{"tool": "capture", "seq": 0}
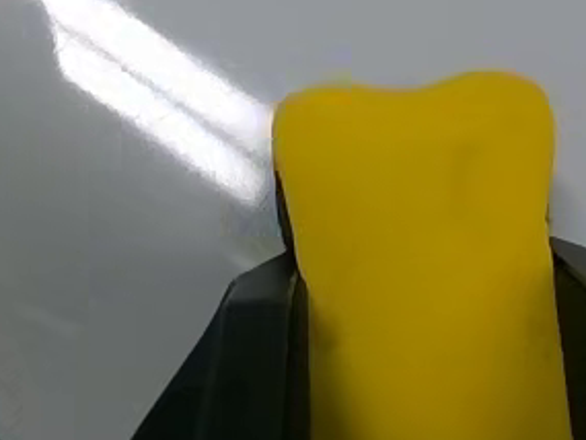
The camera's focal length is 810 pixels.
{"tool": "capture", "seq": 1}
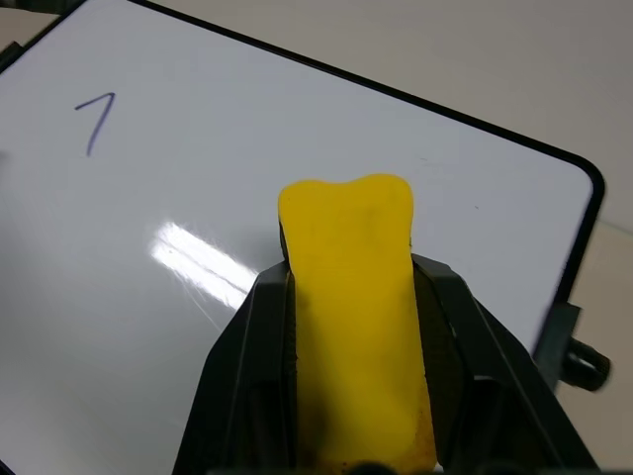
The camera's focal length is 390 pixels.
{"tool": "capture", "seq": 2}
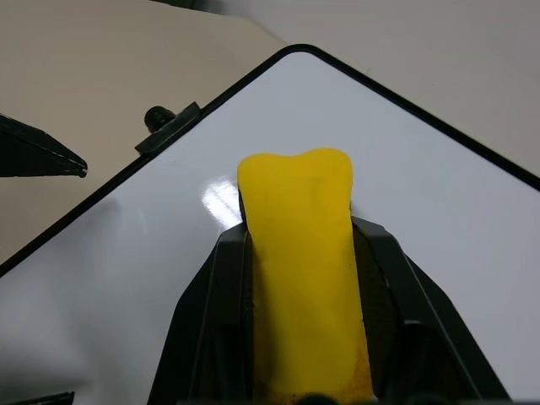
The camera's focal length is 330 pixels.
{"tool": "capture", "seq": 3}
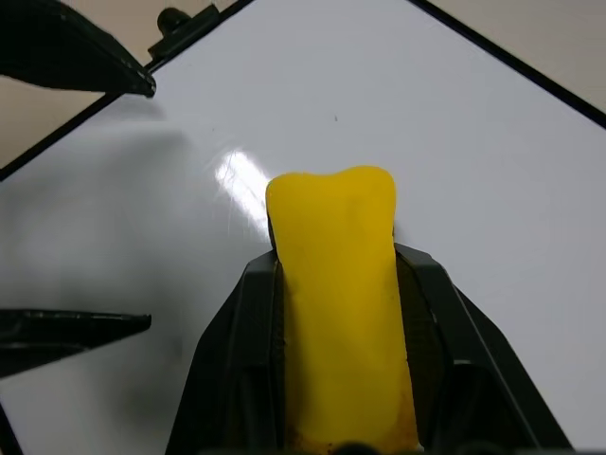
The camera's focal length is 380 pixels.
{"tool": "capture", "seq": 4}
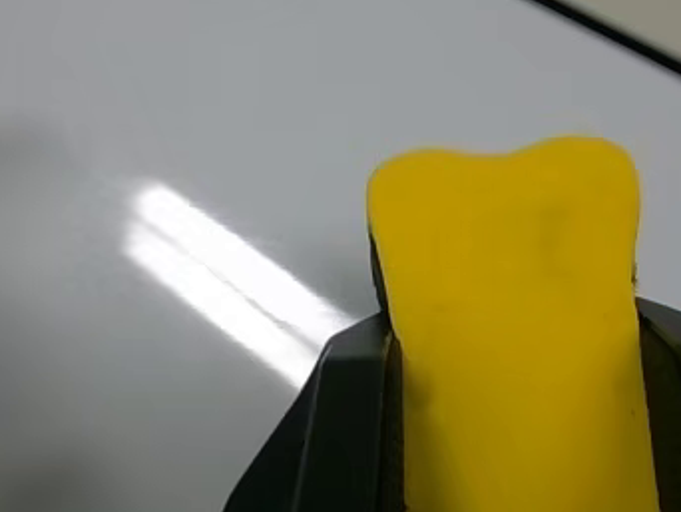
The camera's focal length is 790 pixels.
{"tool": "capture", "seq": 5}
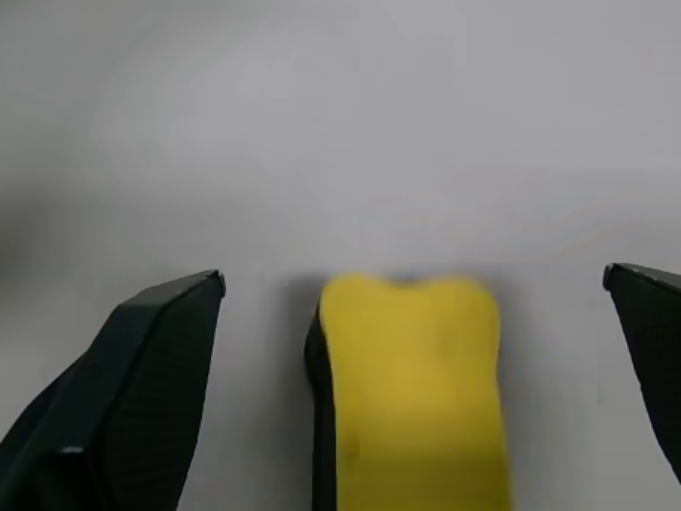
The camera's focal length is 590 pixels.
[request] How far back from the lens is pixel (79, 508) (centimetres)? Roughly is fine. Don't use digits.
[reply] six centimetres
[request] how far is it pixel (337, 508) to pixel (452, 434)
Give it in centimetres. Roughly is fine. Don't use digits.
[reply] two centimetres
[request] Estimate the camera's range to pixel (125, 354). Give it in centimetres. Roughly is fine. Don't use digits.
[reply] seven centimetres
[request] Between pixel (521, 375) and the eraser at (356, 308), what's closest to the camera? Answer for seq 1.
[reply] pixel (521, 375)
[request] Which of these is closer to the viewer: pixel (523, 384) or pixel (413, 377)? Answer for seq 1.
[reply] pixel (523, 384)
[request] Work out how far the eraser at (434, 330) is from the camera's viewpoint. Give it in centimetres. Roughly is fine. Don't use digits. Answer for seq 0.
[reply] nine centimetres
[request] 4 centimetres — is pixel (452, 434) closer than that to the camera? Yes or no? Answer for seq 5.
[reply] no
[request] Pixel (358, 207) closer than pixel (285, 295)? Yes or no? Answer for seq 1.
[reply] no
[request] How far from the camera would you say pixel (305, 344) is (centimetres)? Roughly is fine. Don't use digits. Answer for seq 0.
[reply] nine centimetres
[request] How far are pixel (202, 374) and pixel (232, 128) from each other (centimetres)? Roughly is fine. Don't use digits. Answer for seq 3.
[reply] nine centimetres
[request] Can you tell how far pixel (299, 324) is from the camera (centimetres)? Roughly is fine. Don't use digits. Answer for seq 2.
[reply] eight centimetres
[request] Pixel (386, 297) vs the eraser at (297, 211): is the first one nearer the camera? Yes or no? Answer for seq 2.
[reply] yes
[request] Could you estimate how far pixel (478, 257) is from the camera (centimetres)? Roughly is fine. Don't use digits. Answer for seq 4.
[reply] ten centimetres
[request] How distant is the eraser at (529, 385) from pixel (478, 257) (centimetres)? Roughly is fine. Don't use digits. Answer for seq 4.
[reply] two centimetres
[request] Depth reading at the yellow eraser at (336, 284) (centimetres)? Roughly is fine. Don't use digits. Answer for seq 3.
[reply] nine centimetres
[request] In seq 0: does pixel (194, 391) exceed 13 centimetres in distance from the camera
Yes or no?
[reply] no
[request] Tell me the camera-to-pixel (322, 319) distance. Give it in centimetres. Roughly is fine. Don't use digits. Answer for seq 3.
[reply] eight centimetres
